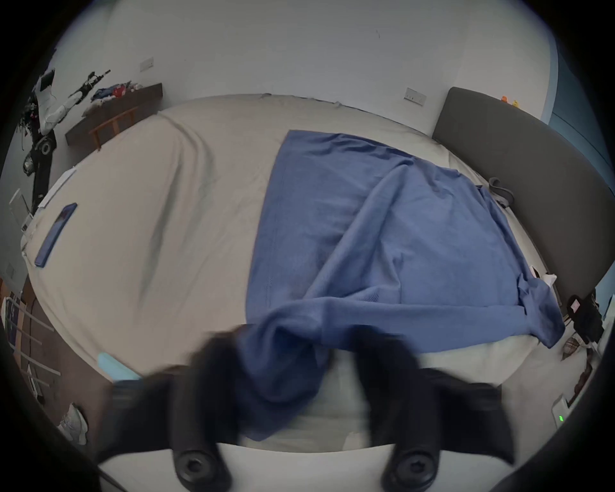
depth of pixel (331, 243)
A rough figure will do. Approximately 0.19m.
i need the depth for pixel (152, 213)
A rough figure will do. Approximately 0.17m.
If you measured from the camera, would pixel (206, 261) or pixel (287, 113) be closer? Pixel (206, 261).
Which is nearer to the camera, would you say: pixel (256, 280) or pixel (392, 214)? Pixel (256, 280).
